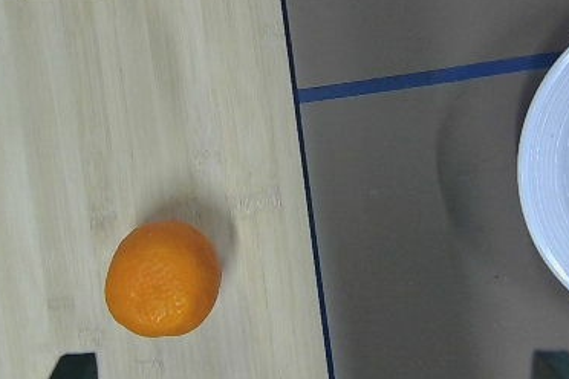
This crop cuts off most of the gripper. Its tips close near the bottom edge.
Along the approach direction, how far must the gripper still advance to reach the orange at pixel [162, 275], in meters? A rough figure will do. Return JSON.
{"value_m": 0.25}

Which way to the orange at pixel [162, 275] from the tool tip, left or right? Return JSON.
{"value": "left"}

